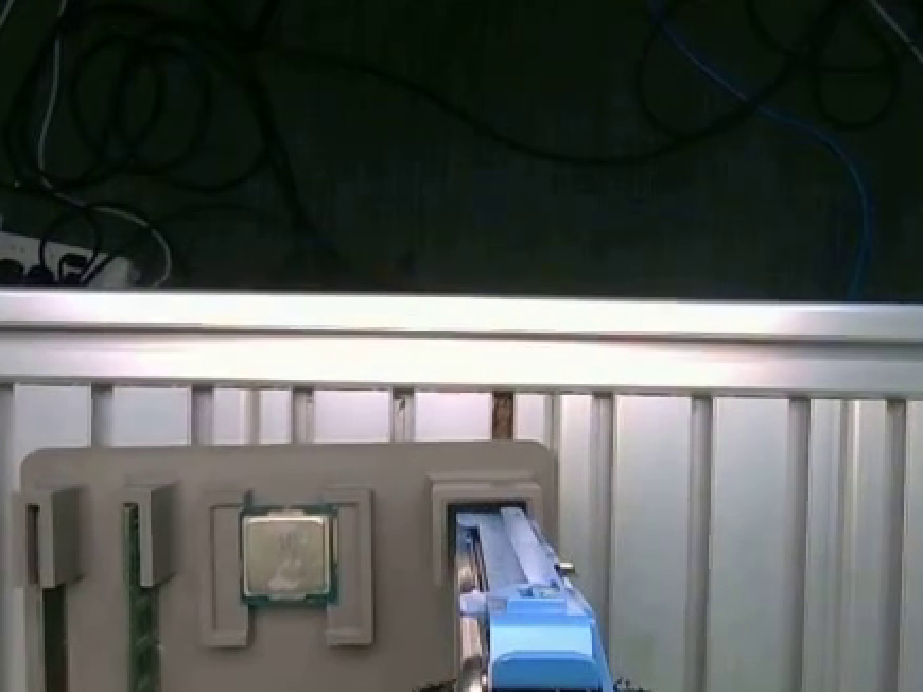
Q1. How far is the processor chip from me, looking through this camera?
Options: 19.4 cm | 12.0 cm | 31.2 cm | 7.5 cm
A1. 31.2 cm

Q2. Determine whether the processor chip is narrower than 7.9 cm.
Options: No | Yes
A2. Yes

